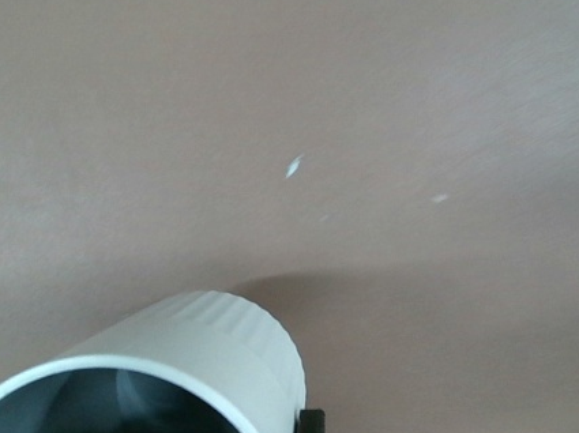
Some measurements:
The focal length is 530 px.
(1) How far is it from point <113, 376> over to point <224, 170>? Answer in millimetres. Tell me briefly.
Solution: About 94 millimetres.
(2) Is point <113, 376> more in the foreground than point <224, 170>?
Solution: Yep.
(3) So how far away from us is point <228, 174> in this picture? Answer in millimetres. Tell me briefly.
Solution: It's roughly 231 millimetres from the lens.
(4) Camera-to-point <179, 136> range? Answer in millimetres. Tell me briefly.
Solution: 232 millimetres, roughly.
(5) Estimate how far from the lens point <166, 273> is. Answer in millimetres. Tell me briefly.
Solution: Looks like 235 millimetres.
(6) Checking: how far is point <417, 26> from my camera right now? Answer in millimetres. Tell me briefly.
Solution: 221 millimetres from the camera.
